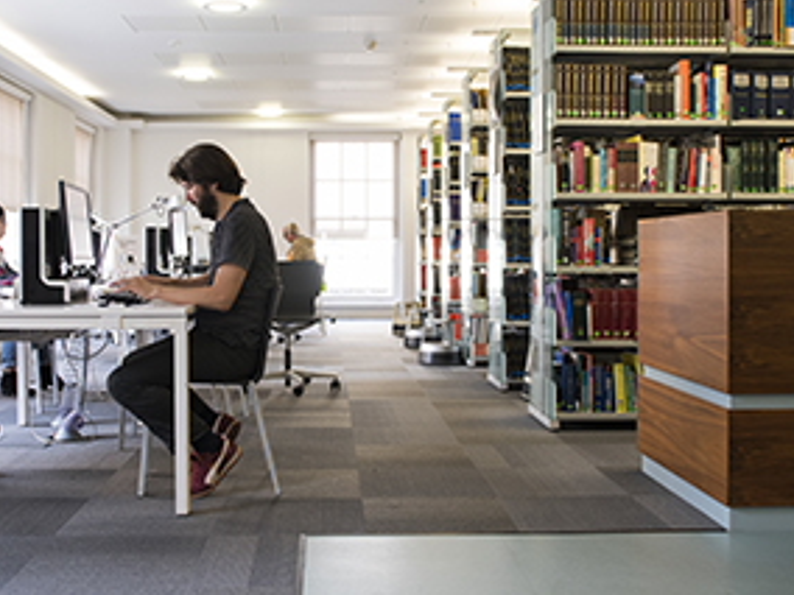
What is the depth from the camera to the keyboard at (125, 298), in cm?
296.7
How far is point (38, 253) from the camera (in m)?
3.033
